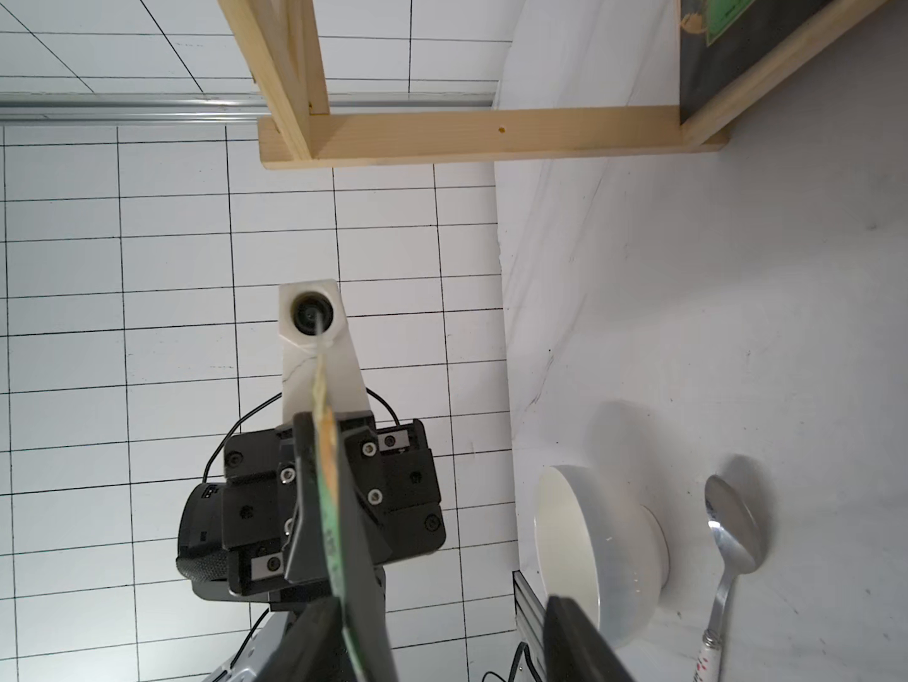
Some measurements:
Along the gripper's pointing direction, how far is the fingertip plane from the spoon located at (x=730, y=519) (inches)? Around 3.9 in to go.
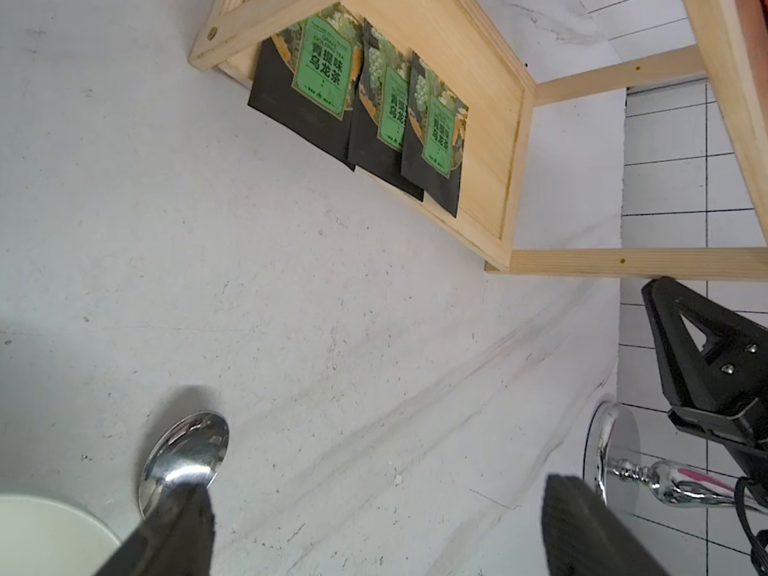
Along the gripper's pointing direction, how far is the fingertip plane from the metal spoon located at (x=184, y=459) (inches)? Around 3.5 in to go.
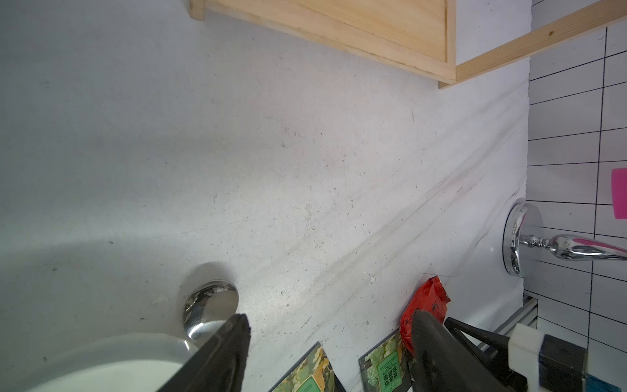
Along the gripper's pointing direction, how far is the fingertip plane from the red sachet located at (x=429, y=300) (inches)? Around 5.5 in to go.
